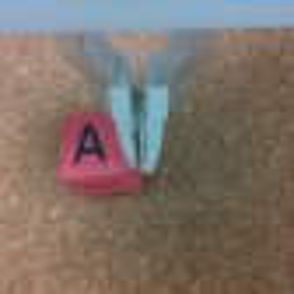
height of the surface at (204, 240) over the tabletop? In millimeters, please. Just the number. 0
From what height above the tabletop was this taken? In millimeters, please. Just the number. 204
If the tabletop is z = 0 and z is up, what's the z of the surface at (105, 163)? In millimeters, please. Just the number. 41
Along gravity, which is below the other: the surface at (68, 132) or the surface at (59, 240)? surface at (59, 240)
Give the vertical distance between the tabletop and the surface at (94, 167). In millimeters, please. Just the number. 43
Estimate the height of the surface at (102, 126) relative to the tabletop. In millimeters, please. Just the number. 45
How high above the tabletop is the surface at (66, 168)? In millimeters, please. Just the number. 42
